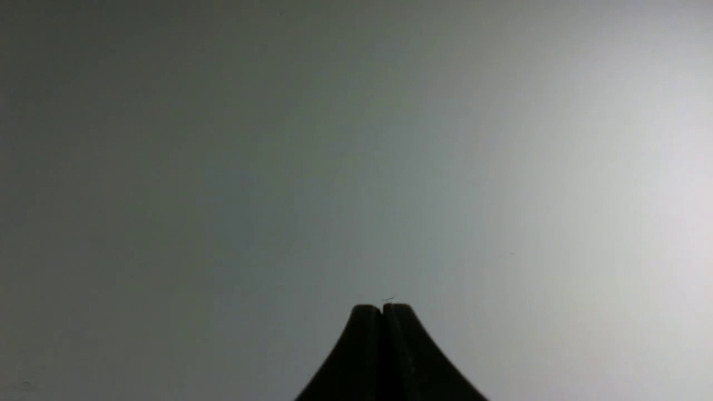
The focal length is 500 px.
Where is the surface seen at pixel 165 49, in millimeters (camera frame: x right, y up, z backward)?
(-152, 121, -382)

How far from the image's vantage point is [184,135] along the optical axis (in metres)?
0.374

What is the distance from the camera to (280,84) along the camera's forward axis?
1.267 ft

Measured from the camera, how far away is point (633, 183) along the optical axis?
1.318 feet

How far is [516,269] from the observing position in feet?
1.260

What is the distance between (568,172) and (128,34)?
13.88 inches

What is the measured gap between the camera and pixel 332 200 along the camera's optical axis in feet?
1.237

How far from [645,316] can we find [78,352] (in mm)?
413

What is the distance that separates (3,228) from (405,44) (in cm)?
32.3

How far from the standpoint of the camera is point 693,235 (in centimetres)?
40.1

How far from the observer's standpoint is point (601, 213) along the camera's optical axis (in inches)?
15.61

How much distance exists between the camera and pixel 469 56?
40.4 cm

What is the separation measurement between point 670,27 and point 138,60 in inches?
16.87

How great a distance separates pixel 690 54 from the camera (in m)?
0.421

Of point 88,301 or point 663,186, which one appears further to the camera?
point 663,186

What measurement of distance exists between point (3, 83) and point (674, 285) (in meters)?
0.527

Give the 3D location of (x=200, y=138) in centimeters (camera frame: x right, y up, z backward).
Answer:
(-12.3, 5.2, -37.5)

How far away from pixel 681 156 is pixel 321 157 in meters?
0.289

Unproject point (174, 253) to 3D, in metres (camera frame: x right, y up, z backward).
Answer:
(-0.138, -0.031, -0.361)
